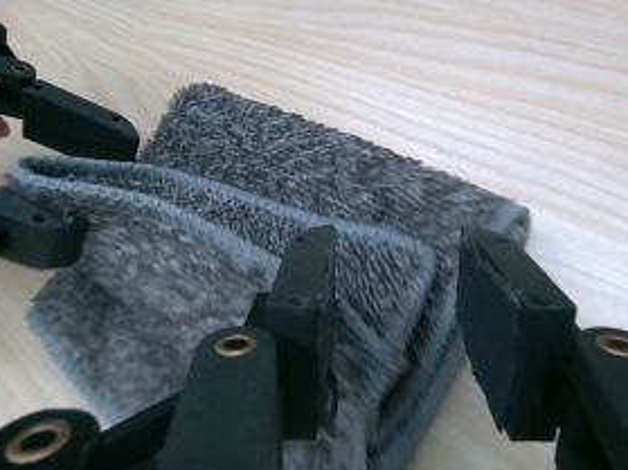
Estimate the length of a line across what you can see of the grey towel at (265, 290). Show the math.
True size ≈ 16.4 cm
Opposite edges: (11, 176), (452, 374)
Size in the image = √((452 − 11)² + (374 − 176)²) = 483 px
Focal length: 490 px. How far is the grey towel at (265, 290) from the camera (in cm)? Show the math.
Distance from the camera = focal length × true size / size in the image = 490 × 16.4 / 483 = 16.6 cm
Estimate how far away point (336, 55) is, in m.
0.247
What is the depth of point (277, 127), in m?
0.190
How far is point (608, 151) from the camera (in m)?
0.183
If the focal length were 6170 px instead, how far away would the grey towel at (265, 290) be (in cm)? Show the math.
Distance from the camera = focal length × true size / size in the image = 6170 × 16.4 / 483 = 209.5 cm
